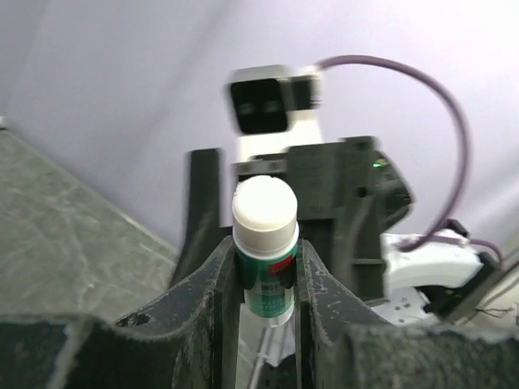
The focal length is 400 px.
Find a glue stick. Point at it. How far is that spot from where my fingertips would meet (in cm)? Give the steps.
Where the fingertips would meet: at (271, 245), depth ≈ 14.9 cm
Glue stick: at (265, 232), depth ≈ 10.5 cm
Forward = object depth − fingertip depth = 10.5 − 14.9 = -4.4 cm
Right of the fingertips ≈ 0.0 cm
Down from the fingertips ≈ -0.9 cm
Straight-line distance = √(forward² + right² + down²) = √((-4.4)² + 0.0² + (-0.9)²) = 4.5 cm
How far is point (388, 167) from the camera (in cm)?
32.2
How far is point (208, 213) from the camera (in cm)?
23.2
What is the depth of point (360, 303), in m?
0.083
